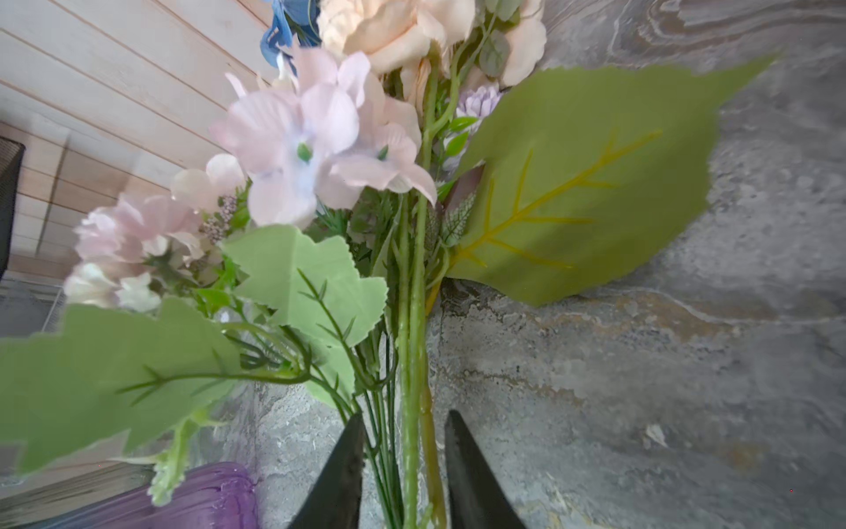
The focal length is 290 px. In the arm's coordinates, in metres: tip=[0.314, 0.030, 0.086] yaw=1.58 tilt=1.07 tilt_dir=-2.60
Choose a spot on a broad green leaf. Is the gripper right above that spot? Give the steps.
Broad green leaf: pixel (586, 183)
Where the gripper would land: (398, 427)
Error right in the picture ≈ 0.062 m
Error up in the picture ≈ 0.082 m
Picture right, in the arm's axes = (cos(yaw), sin(yaw)) = (cos(1.58), sin(1.58)) = (-0.009, 1.000)
Picture up, in the arm's axes = (-sin(yaw), cos(yaw)) = (-1.000, -0.009)
Move = error right · picture right + error up · picture up = 0.062 · (-0.009, 1.000) + 0.082 · (-1.000, -0.009) = (-0.083, 0.061) m
Target = tip + move = (0.314, 0.030) + (-0.083, 0.061) = (0.231, 0.091) m
Length of the move = √((-0.083)² + 0.061²) = 0.103 m
Lined up (within 0.02 m)? 0.103 ≥ 0.02, so no
